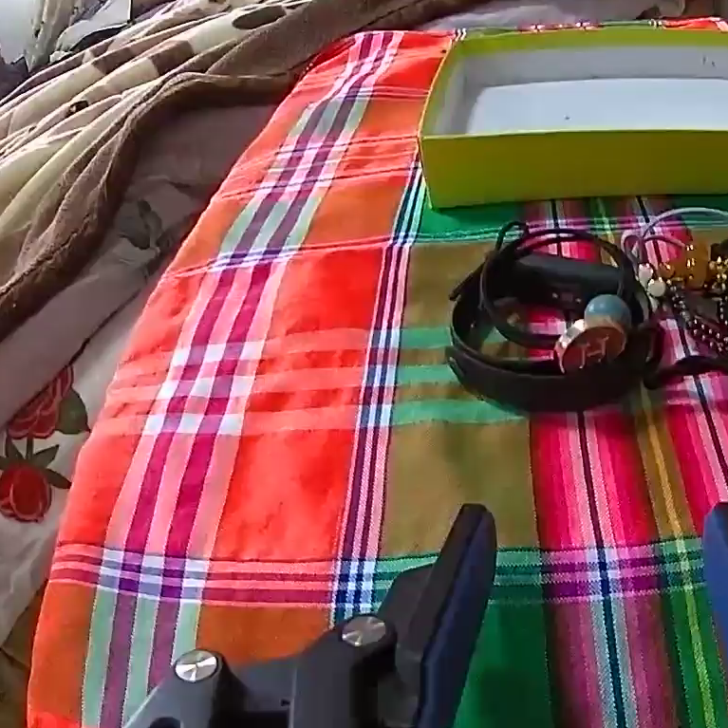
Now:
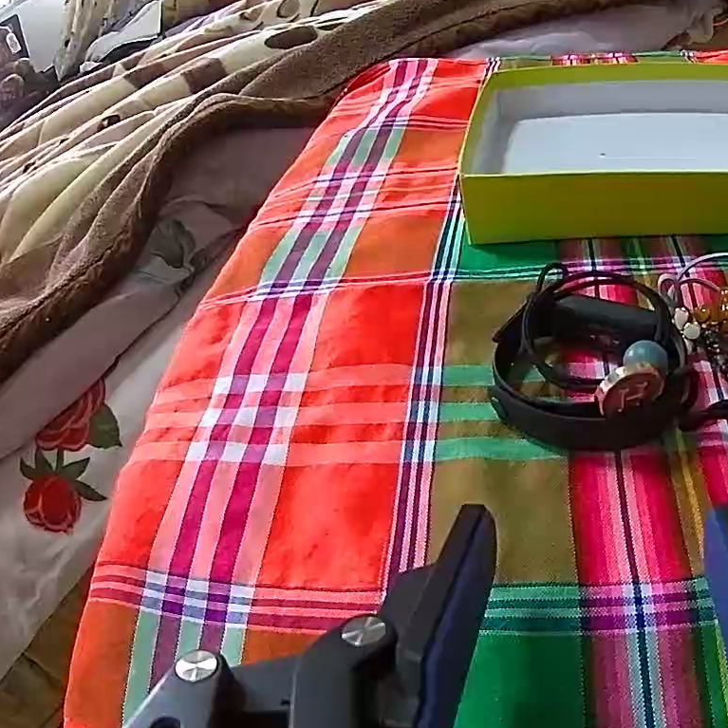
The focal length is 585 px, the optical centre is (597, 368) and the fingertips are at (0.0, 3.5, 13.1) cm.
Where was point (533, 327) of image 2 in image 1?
[492, 285]
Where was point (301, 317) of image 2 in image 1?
[259, 286]
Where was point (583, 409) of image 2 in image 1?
[542, 367]
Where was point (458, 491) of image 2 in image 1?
[416, 456]
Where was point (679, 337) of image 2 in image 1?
[643, 294]
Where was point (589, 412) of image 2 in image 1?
[549, 369]
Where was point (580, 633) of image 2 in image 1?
[543, 600]
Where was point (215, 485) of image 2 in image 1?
[172, 457]
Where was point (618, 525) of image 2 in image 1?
[581, 486]
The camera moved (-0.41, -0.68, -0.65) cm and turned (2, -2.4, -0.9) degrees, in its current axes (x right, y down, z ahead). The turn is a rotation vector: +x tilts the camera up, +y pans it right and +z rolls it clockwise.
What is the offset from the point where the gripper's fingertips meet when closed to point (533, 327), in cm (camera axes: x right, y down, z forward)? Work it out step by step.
Same point in image 1: (492, 285)
Lens distortion: too large to triangulate
Estimated depth: about 19.1 cm
Right of the camera = (x - centre x) * depth / focal length = (533 - 597) * 19.1 / 585 = -2.1 cm
Down from the camera = (y - centre y) * depth / focal length = (327 - 368) * 19.1 / 585 = -1.3 cm
Offset = (right, down, depth) - fingertips = (-2.1, -1.3, 19.1) - (0.0, 3.5, 13.1) = (-2.1, -4.8, 6.0) cm
Between the fingers? no
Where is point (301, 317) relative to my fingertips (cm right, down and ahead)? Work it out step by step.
Same point in image 1: (259, 286)
Lens distortion: too large to triangulate
Estimated depth: about 21.6 cm
Right of the camera: about -12.0 cm
Down from the camera: about -2.1 cm
Offset = (right, down, depth) - fingertips = (-12.0, -2.1, 21.6) - (0.0, 3.5, 13.1) = (-12.0, -5.6, 8.5) cm
Between the fingers? no
